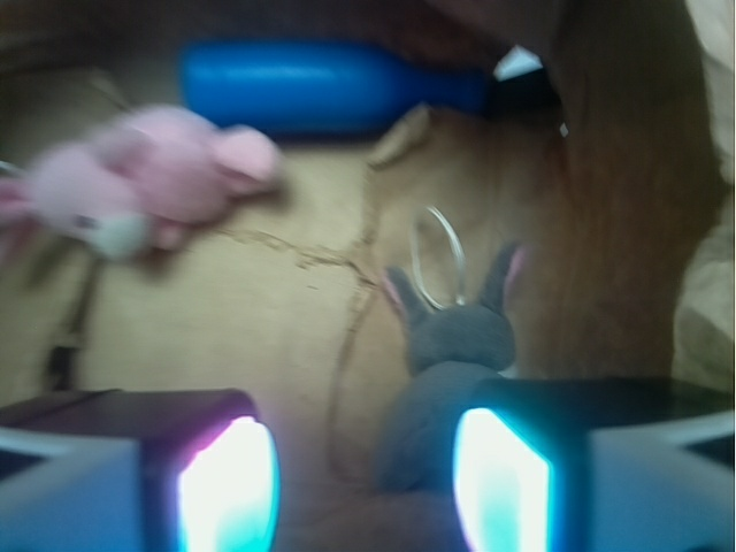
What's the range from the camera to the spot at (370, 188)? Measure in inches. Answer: roughly 6.9 inches
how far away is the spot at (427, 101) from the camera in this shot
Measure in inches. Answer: roughly 6.5 inches
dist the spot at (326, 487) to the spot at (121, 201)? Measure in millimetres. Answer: roughly 139 millimetres
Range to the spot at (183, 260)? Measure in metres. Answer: roughly 0.165 metres
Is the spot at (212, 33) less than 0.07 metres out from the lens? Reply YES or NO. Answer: NO
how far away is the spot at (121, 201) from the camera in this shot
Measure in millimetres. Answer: roughly 132 millimetres
